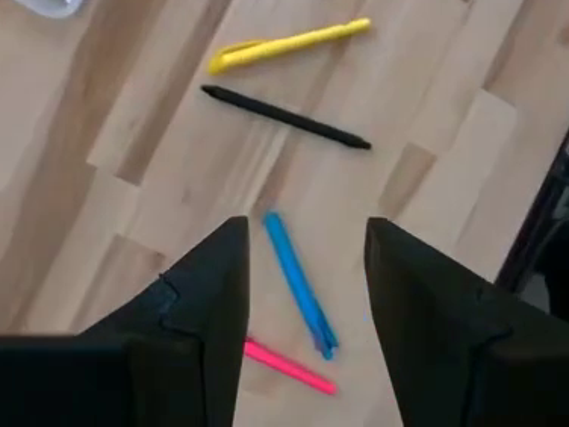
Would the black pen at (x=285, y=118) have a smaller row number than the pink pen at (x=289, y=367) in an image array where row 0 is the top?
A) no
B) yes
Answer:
B)
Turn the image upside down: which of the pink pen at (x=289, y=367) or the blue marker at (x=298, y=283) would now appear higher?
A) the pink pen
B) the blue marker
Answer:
A)
